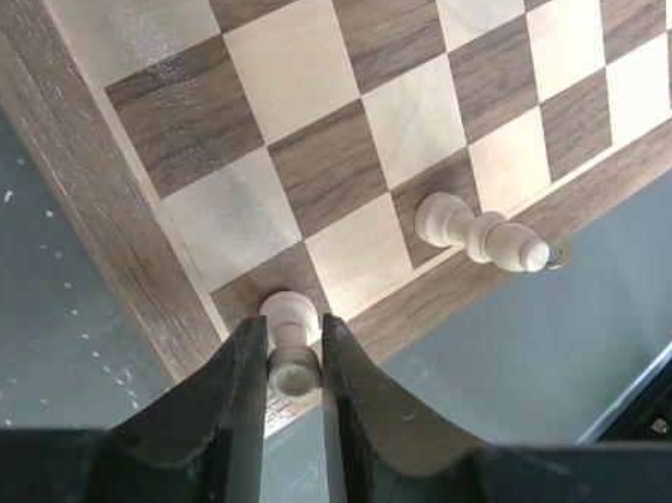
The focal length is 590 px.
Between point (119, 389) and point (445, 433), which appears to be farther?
point (119, 389)

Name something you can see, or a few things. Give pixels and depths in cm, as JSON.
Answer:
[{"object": "cream pawn", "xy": [287, 311], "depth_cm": 16.0}, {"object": "chessboard", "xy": [296, 62], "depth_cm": 15.0}]

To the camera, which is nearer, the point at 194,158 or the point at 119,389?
the point at 194,158

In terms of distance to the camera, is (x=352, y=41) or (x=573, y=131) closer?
(x=352, y=41)

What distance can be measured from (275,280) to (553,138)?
0.108 metres

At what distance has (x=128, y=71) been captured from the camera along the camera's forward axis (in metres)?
0.130

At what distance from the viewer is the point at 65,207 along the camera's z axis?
13.4cm

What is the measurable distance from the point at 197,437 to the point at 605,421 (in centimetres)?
30.8

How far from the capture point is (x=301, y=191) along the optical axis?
0.533 ft

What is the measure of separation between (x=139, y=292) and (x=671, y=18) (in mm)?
202

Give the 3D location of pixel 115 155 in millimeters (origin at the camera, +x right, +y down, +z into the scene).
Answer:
(-52, -23, 134)

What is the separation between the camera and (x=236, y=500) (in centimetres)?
7.4

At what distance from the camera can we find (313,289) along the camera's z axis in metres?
0.174

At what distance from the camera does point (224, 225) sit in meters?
0.154

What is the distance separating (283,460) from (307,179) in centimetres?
11.7

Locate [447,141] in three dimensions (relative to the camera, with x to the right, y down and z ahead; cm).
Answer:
(3.3, -3.3, 18.2)

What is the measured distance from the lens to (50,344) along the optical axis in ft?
0.543

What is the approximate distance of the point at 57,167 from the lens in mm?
129
